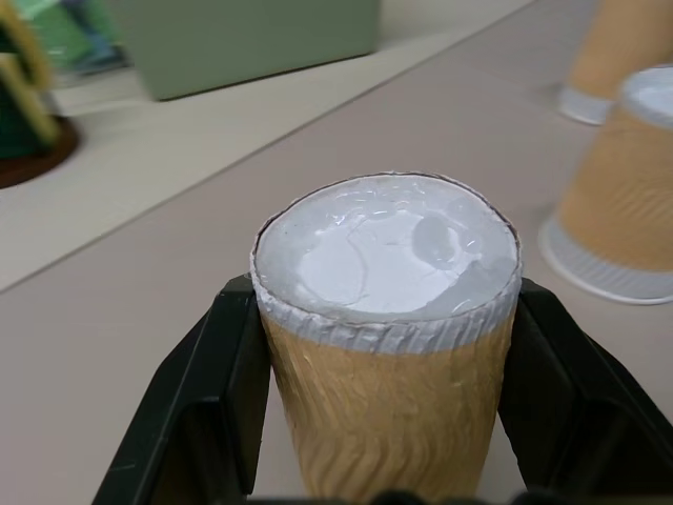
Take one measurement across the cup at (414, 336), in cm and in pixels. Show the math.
True size ≈ 4.2 cm
Edge pixels: (268, 339), (509, 335)
Size in pixels = √((509 - 268)² + (339 - 335)²) = 241 px
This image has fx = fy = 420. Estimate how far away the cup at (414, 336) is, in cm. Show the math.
Depth = focal length · true size / size in pixels = 420 · 4.2 / 241 = 7.3 cm
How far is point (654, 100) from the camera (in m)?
0.16
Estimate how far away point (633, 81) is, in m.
0.18
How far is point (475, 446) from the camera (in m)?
0.08
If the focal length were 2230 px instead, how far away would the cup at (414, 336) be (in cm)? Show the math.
Depth = focal length · true size / size in pixels = 2230 · 4.2 / 241 = 38.9 cm
